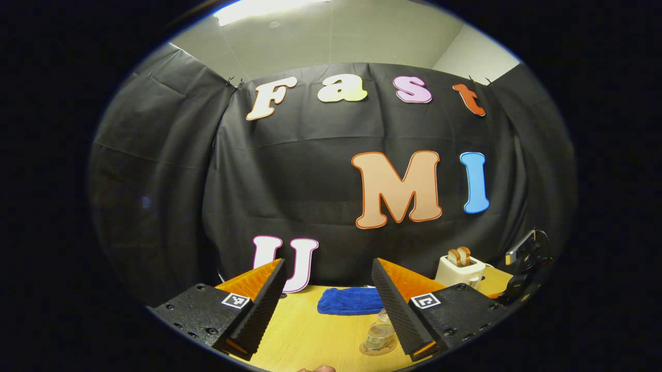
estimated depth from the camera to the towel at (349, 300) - 44 centimetres
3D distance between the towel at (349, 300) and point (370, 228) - 31 centimetres
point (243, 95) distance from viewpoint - 79 centimetres
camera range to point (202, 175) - 61 centimetres
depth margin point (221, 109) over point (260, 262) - 14 centimetres
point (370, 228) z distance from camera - 56 centimetres
